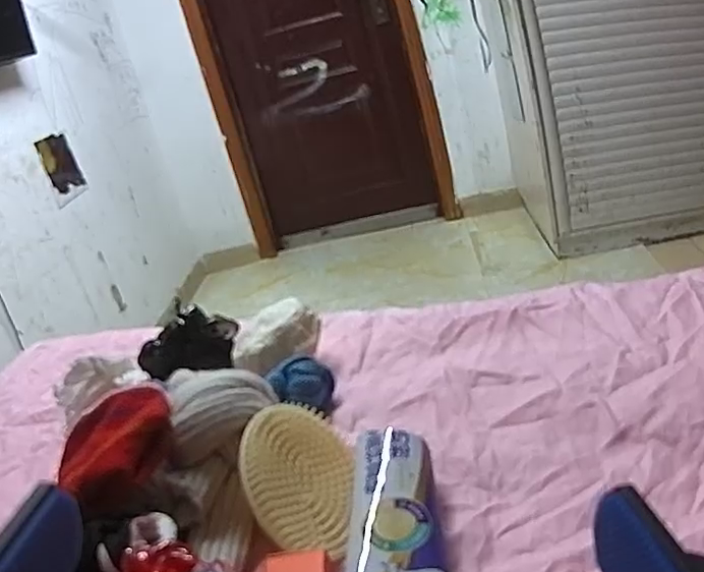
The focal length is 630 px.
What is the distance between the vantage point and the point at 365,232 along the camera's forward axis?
9.075 feet

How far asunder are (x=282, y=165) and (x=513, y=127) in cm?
99.1

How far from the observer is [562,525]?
224mm

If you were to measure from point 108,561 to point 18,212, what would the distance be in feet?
5.251

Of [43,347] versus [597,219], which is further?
[597,219]

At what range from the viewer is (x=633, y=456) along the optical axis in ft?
0.802

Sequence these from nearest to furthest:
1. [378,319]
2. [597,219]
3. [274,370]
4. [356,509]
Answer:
[356,509] → [274,370] → [378,319] → [597,219]

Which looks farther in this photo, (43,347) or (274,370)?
(43,347)

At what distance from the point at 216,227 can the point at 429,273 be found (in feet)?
3.441

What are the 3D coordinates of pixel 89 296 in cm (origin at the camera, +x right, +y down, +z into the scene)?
(-81.4, 2.6, 182.6)

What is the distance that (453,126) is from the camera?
2.531 metres

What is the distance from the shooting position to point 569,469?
251mm

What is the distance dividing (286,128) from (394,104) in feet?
1.526

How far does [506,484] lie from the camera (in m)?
0.254

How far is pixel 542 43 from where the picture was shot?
1.785 meters

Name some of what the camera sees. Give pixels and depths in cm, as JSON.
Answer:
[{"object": "beige brush", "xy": [296, 478], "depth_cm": 25.4}, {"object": "milk carton", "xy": [397, 549], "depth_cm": 21.2}]

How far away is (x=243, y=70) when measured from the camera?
2497mm

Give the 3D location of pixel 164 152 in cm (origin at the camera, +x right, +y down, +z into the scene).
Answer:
(-81.4, -59.1, 261.4)
